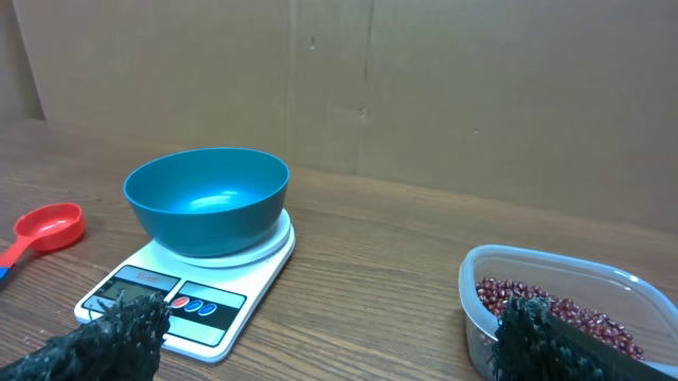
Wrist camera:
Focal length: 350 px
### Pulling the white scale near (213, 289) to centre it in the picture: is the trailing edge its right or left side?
left

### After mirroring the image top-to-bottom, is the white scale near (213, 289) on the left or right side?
left

